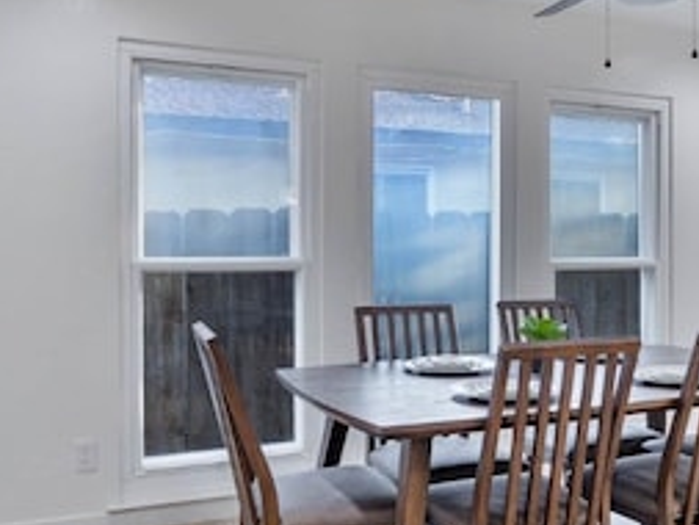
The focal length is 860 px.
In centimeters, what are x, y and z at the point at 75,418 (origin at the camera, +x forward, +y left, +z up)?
(378, 112, -65)

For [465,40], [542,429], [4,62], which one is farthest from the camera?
[465,40]

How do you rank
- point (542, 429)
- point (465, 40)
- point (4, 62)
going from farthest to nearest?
point (465, 40), point (4, 62), point (542, 429)

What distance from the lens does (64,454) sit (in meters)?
3.76

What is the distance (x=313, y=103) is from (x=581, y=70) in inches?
61.7

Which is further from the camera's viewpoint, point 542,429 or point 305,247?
point 305,247

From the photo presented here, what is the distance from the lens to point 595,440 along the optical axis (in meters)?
2.66

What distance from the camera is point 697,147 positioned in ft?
16.3

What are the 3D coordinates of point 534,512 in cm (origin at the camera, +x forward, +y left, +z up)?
(236, -52, -69)

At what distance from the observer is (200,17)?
393 cm

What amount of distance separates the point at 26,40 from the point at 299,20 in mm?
1169

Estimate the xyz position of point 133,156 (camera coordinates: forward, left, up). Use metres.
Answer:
(3.90, 0.92, 0.47)

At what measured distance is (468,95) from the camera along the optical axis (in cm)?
441

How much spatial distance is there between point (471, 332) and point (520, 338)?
128 centimetres

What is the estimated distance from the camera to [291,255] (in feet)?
13.6

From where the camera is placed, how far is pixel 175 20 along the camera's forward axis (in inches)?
153

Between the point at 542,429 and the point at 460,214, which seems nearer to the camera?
the point at 542,429

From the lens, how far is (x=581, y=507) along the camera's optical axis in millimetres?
2495

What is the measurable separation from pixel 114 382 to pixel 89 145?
1010mm

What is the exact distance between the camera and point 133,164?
3.89 metres

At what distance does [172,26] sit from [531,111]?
1875 millimetres

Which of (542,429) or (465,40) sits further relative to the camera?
(465,40)

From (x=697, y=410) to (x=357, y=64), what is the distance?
2.31 m
